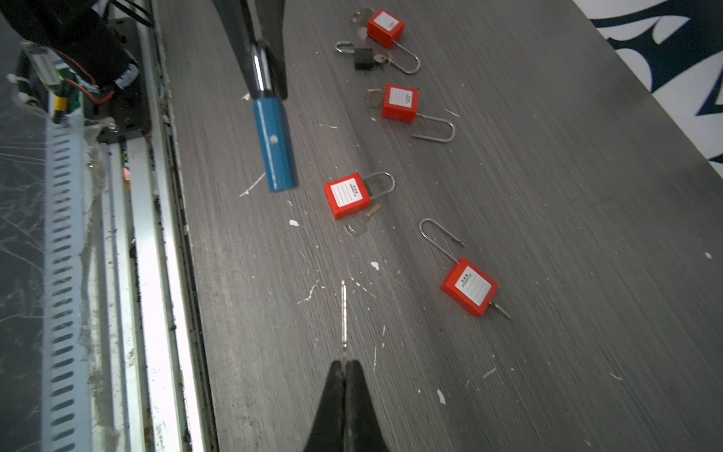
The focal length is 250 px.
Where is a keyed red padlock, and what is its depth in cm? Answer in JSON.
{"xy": [470, 287], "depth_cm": 26.6}
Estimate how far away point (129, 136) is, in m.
0.318
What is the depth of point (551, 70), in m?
0.408
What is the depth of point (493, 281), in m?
0.270
